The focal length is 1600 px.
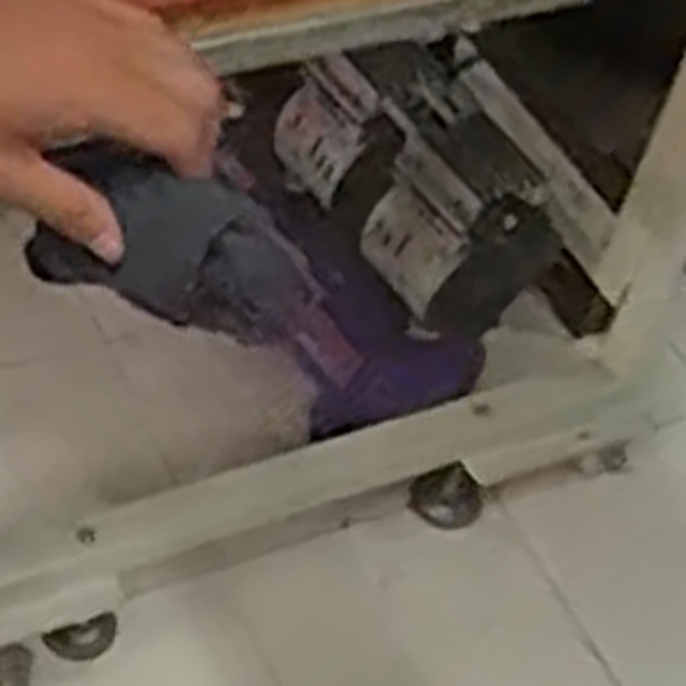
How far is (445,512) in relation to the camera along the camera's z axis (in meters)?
1.77

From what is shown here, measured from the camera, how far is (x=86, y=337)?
1.88m

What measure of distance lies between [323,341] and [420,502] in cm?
20.8

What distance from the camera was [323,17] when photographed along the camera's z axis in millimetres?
754

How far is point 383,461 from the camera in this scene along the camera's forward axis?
1782 millimetres

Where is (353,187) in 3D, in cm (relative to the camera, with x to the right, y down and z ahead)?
(1.1, -16.0, 164.9)

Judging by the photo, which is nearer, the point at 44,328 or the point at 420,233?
the point at 420,233

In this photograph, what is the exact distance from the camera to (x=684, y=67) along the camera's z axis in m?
1.54

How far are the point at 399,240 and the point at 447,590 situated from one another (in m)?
0.41

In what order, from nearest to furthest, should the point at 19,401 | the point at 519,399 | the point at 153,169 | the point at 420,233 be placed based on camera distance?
the point at 153,169 → the point at 420,233 → the point at 519,399 → the point at 19,401

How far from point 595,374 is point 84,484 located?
1.946 feet

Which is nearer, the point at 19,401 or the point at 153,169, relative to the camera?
the point at 153,169

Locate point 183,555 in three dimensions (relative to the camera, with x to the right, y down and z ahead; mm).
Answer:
(-177, 235, 1770)

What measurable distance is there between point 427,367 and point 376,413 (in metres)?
0.08

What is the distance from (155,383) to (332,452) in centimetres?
22.4

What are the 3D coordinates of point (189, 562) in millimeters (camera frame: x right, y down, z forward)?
(-168, 241, 1758)

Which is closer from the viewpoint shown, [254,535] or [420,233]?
[420,233]

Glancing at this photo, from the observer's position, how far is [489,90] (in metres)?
1.86

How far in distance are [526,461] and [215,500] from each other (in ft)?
1.17

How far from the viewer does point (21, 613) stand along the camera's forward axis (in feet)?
4.68

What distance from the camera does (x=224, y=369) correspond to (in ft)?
6.03

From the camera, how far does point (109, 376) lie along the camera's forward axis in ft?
6.14

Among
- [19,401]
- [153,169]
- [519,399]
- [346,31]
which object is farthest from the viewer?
[19,401]
